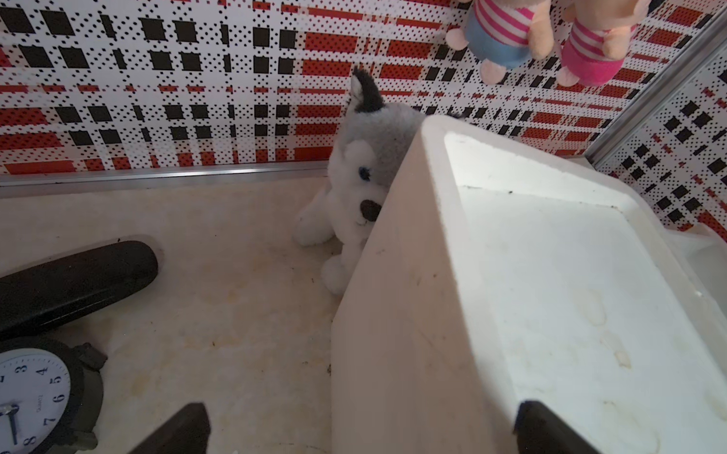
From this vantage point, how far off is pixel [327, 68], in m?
0.440

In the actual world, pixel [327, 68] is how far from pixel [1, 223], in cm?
40.7

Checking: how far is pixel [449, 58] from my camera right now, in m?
0.484

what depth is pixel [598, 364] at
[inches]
6.1

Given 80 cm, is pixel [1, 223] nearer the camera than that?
Yes

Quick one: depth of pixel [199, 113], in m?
0.430

